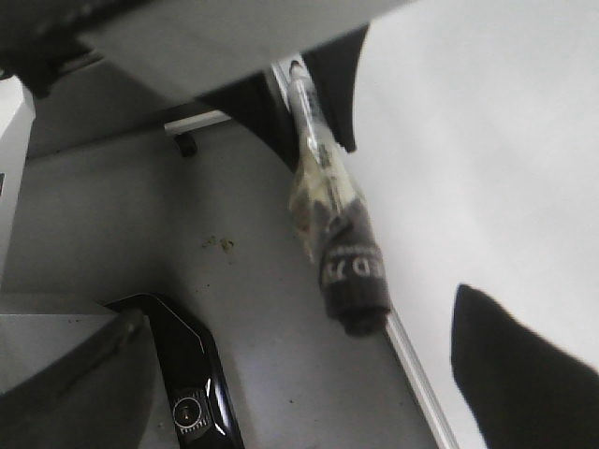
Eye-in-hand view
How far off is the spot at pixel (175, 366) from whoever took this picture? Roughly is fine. ~858 millimeters.
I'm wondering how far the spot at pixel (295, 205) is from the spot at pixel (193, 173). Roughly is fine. ~1036 millimeters.
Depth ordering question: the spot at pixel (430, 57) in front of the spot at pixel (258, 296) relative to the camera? Yes.
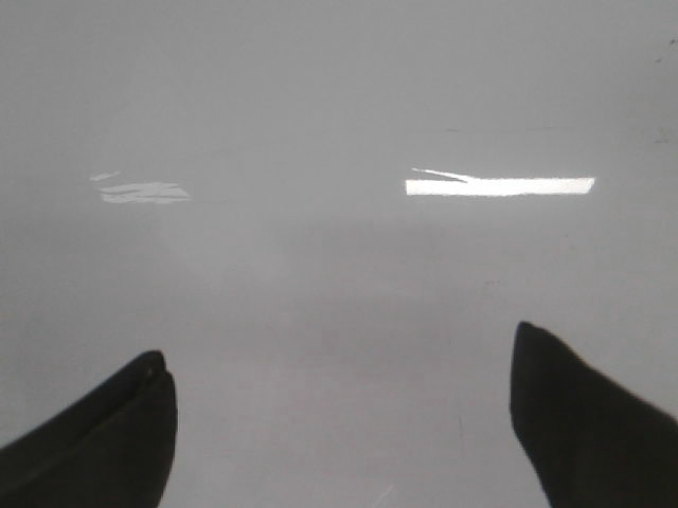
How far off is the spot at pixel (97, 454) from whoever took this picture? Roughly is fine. ~84 millimeters.
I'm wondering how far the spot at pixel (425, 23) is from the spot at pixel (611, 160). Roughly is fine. ~145 millimeters.
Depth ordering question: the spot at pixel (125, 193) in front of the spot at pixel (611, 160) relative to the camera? No.
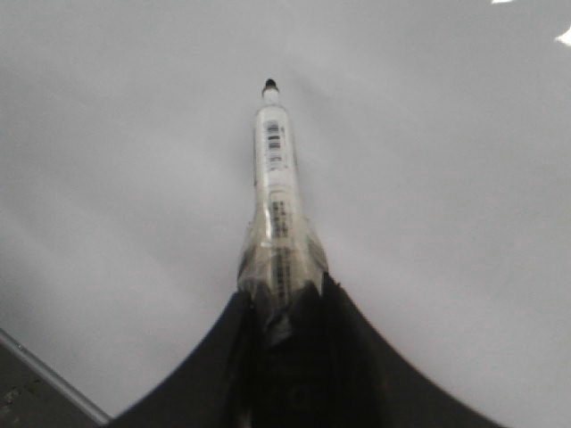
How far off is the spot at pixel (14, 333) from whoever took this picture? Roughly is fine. ~418 millimeters.
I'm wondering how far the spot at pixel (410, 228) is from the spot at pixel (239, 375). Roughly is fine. ~160 millimeters.
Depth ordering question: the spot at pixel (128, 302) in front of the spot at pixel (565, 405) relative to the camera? No.
